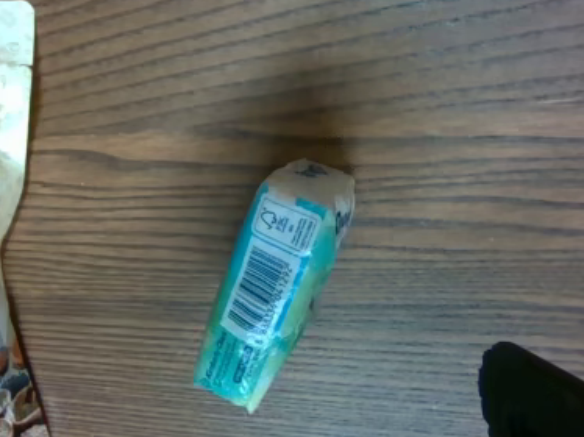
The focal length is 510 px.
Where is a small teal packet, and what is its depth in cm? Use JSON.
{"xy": [300, 213], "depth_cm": 14.1}
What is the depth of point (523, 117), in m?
0.172
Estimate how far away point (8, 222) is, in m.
0.223
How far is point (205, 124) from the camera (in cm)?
19.9
